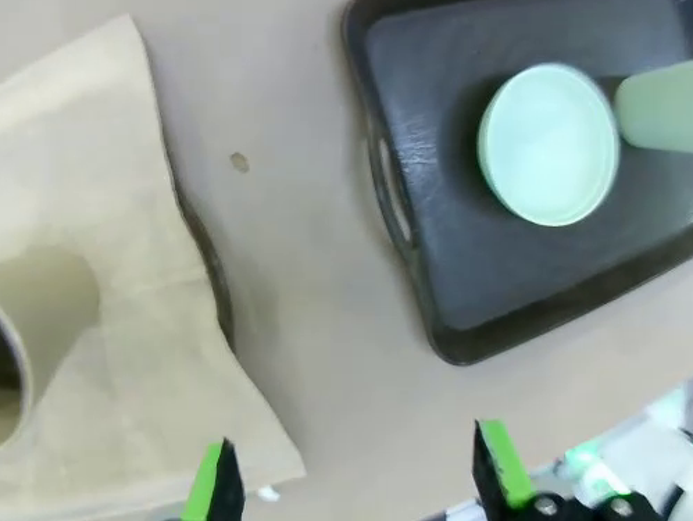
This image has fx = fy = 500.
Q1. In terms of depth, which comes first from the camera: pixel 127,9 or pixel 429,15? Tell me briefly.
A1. Pixel 127,9 is closer to the camera.

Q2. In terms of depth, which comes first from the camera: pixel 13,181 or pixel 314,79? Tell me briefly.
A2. Pixel 13,181 is closer to the camera.

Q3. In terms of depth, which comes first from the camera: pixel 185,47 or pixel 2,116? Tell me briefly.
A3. Pixel 2,116 is closer to the camera.

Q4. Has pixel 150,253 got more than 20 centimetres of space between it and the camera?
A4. yes

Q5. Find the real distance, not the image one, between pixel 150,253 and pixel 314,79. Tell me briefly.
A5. Straight line: 16.9 centimetres.

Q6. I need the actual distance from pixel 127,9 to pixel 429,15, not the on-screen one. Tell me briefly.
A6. Around 21.7 centimetres.

